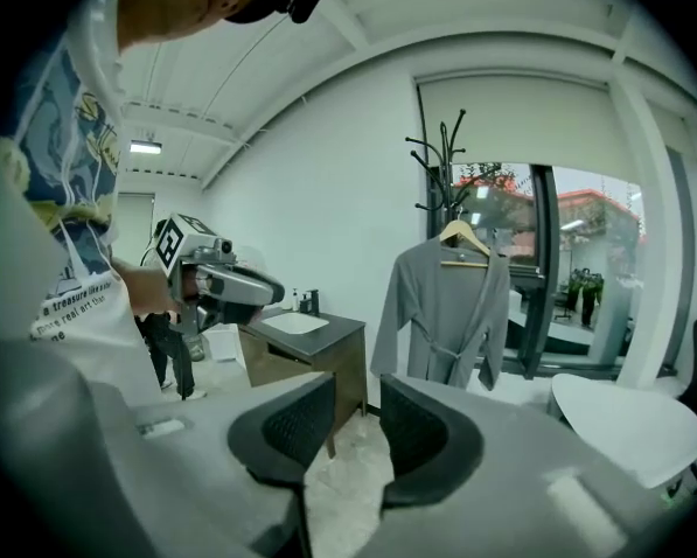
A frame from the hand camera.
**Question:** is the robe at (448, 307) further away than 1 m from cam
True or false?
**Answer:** false

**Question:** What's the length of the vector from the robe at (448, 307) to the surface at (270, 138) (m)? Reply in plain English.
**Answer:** Around 2.314 m, point to point.

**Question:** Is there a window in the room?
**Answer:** Yes, there is.

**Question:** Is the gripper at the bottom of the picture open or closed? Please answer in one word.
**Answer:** Open

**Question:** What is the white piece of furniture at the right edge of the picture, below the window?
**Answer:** It is a white chair.

